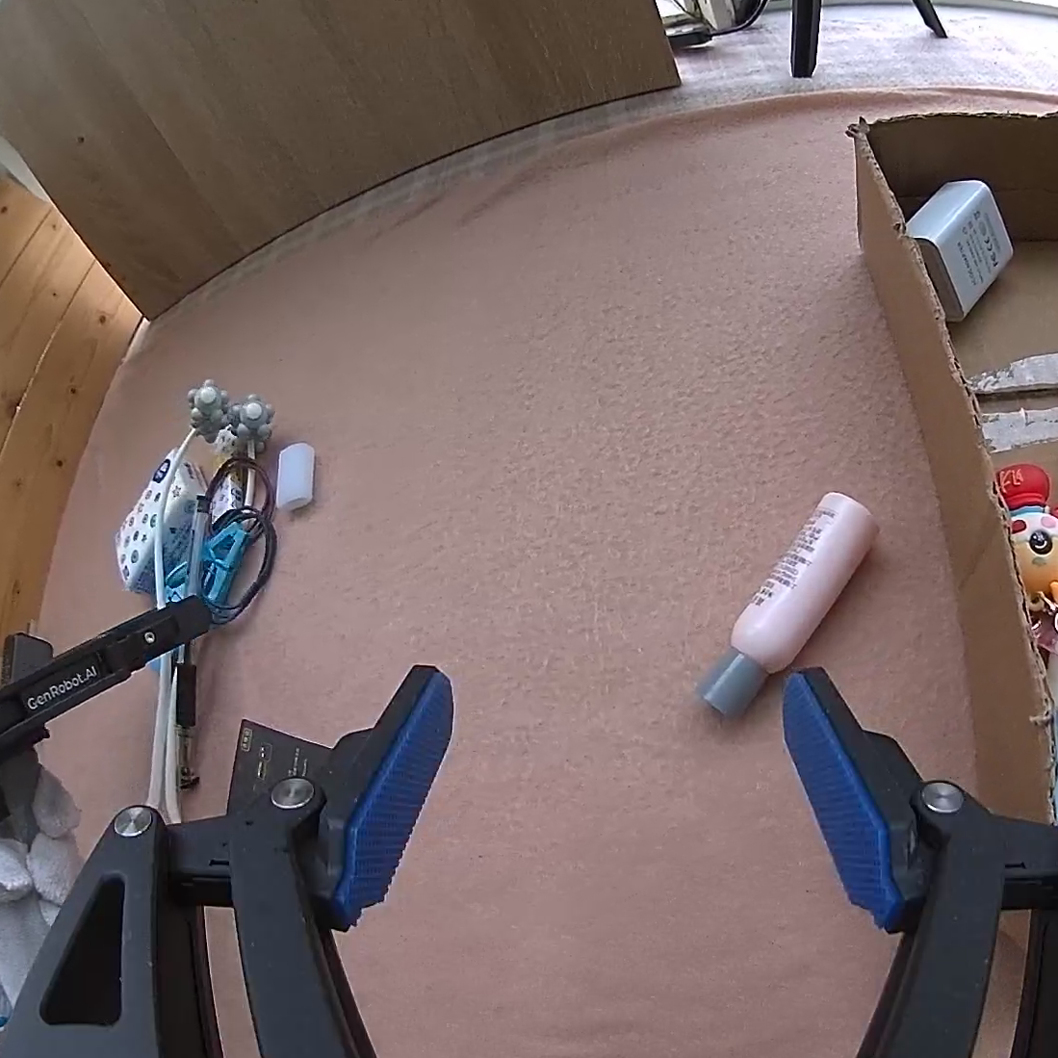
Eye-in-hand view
**Question:** If a push sent the grey charger sliding away from the pink tube, which direction would it head from the camera's viewpoint, right or left?
**Answer:** right

**Question:** In the camera's view, which way would the grey charger need to slide to line up with the pink tube: right or left?
**Answer:** left

